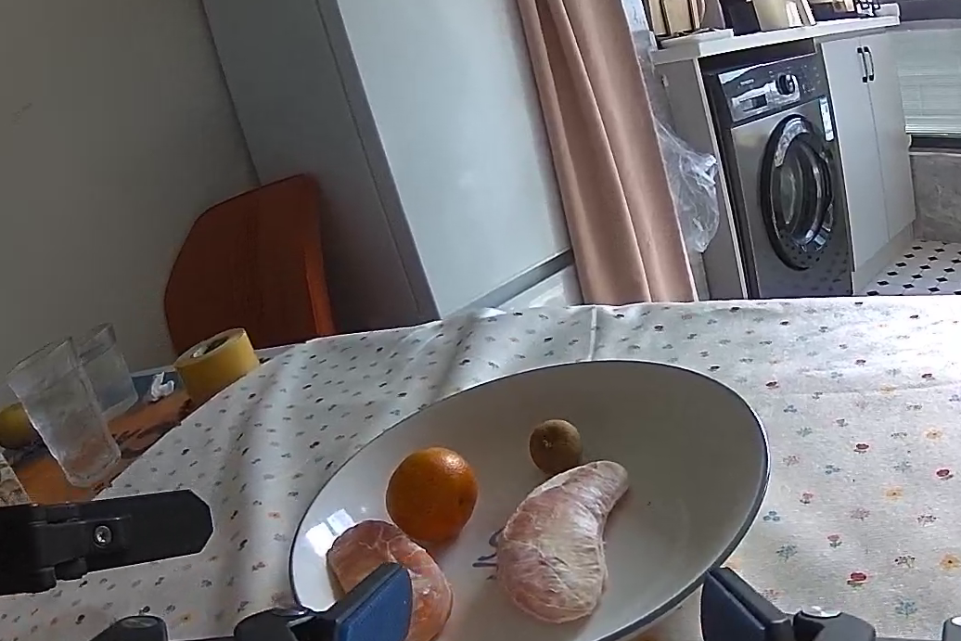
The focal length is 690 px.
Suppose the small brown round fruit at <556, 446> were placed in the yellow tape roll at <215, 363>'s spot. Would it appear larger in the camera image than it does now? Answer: No.
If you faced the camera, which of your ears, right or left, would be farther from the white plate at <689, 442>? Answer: Right.
